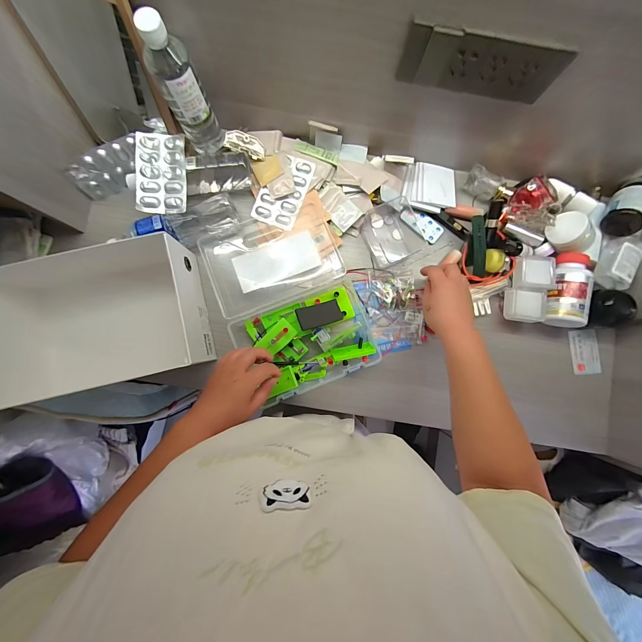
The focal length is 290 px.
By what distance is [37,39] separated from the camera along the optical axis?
1.317 ft

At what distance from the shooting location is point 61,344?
516mm

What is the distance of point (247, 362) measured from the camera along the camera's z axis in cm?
41.3

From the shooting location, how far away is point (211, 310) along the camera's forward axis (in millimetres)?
541

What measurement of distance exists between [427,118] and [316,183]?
22.7 centimetres

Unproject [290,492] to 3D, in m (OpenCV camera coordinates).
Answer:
(-0.026, 0.145, 0.242)

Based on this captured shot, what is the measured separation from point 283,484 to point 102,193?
0.606m

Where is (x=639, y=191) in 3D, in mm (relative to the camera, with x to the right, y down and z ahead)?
(553, -225, 495)

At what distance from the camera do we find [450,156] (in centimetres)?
57.0

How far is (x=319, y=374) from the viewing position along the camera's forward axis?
1.705 feet

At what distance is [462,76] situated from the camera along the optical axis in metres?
0.377

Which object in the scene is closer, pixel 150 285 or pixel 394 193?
pixel 394 193

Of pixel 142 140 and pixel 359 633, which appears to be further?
pixel 142 140

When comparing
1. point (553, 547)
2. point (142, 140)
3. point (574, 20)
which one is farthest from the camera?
point (142, 140)

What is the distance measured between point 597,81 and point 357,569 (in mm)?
664

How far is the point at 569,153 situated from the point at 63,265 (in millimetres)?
933

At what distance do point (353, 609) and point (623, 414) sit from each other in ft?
2.697

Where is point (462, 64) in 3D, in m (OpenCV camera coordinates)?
(0.180, -0.326, 0.362)

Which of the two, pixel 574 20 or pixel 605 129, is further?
pixel 605 129

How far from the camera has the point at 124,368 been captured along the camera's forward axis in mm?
622

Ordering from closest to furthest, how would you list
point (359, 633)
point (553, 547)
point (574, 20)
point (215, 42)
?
point (359, 633) < point (553, 547) < point (574, 20) < point (215, 42)

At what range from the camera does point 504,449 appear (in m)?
0.339

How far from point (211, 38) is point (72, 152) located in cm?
29.5
